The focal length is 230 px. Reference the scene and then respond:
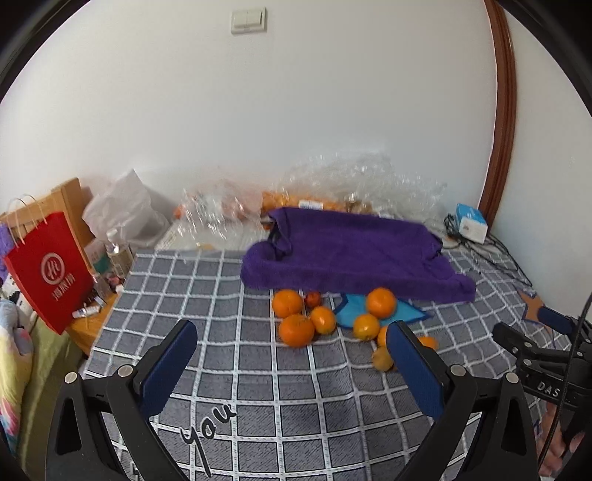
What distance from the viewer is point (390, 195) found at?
1.711 feet

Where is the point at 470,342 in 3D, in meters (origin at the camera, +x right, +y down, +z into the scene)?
(0.261, 0.125, 0.240)

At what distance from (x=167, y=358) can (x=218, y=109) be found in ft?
1.93

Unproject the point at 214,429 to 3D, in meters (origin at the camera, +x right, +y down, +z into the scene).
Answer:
(-0.075, 0.166, 0.164)

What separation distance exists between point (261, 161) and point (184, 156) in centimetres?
22.0

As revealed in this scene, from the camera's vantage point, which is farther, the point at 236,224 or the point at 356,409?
the point at 236,224

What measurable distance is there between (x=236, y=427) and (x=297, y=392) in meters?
0.07

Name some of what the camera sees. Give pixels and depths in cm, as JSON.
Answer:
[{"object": "towel", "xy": [351, 255], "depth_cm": 40.2}, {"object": "bed cover", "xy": [259, 388], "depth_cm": 20.5}]

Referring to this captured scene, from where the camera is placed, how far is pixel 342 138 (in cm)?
51.9

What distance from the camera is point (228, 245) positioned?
404 mm

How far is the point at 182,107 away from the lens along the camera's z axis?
45.4cm

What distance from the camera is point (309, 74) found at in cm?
42.1

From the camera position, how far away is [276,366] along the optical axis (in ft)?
0.75

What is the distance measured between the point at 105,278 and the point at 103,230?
0.18 metres

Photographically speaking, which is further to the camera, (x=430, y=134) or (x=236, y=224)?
(x=430, y=134)

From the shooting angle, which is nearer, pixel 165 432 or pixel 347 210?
pixel 165 432

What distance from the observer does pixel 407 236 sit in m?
0.46

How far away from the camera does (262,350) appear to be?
0.25 m
